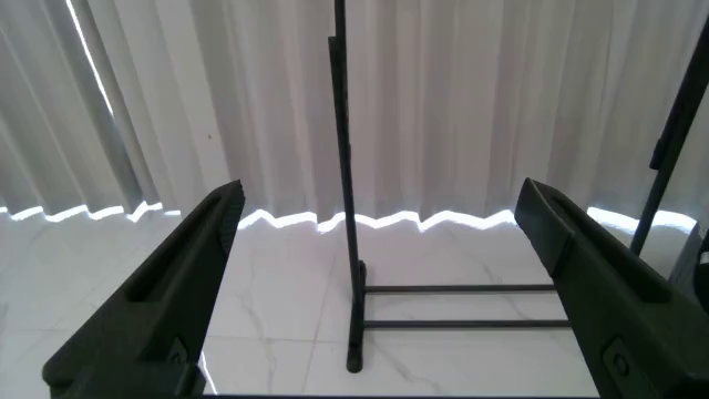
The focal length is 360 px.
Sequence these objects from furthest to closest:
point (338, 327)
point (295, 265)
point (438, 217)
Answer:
point (438, 217)
point (295, 265)
point (338, 327)

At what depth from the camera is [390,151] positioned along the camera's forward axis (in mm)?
1374

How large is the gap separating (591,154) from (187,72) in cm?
146.9

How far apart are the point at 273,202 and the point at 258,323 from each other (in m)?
0.599

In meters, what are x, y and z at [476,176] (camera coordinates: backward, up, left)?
(-1.381, 0.089, -0.477)

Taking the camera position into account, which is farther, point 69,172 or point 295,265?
point 69,172

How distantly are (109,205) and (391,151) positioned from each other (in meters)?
1.283

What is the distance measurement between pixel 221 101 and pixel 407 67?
679 mm

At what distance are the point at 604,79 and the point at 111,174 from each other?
1905mm

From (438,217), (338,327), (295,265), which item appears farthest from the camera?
(438,217)

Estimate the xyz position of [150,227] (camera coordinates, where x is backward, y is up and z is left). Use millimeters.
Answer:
(-1476, -114, 831)

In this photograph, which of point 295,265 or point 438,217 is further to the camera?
point 438,217

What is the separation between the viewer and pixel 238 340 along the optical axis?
97.6 centimetres

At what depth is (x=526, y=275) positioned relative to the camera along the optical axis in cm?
115.3

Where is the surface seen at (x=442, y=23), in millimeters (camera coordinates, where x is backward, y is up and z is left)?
(-1143, 561, -287)

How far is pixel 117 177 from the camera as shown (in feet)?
5.050

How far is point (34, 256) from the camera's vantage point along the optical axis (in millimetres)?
1335

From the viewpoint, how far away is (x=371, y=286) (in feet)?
3.687

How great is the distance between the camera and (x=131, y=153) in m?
1.516

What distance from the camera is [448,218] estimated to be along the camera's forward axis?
144.9 cm

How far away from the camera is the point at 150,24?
1.210 m

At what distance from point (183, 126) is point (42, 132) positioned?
0.633 meters
